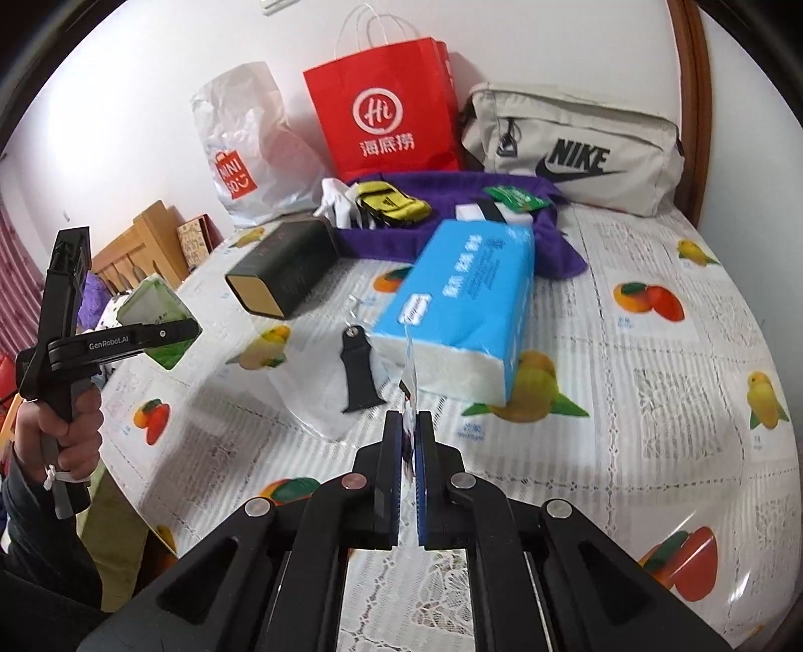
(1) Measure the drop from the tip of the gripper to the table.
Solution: 3 in
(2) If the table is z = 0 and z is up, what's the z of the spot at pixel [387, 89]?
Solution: 8 in
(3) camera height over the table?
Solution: 7 in
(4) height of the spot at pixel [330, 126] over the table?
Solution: 6 in
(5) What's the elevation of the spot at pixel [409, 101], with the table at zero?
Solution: 6 in
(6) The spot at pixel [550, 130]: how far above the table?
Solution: 4 in
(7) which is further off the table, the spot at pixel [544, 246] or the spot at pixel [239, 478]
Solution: the spot at pixel [544, 246]
